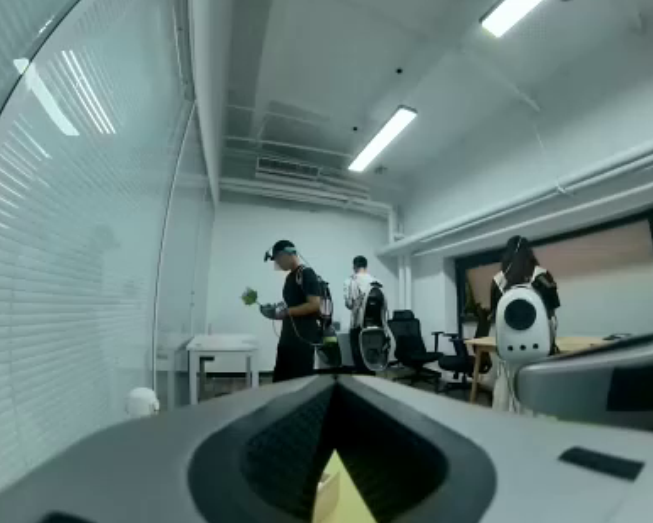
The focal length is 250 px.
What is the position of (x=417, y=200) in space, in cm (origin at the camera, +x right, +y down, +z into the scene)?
(139.5, -94.0, 374.1)

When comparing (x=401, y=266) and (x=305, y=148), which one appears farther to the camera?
(x=401, y=266)

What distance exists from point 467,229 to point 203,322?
3.294 metres

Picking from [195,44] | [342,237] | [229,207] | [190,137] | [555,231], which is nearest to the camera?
[195,44]

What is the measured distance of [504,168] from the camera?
239.0 cm

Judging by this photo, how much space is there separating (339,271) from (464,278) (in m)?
1.812

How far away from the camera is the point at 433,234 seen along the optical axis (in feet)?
9.948

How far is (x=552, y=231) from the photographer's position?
2163mm

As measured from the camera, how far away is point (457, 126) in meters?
2.678

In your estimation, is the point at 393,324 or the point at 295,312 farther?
the point at 393,324

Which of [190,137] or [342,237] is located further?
[342,237]

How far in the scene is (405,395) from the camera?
87 mm

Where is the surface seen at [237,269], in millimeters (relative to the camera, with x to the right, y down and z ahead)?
(-1145, 112, 3204)

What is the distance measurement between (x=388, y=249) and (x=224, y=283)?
2.363 meters

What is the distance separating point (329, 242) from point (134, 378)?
313.8cm

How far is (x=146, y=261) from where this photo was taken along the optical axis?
3.264 feet

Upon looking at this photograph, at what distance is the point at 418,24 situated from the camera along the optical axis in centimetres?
154.8

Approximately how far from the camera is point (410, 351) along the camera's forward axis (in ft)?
10.157

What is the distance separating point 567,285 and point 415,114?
2.342 m

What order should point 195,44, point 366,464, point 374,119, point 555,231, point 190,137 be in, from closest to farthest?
point 366,464 → point 195,44 → point 190,137 → point 555,231 → point 374,119

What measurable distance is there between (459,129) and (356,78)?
1.468 metres

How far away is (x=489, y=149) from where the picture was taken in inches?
101.00

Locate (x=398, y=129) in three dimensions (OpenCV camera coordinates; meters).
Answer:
(0.678, -1.252, 2.198)
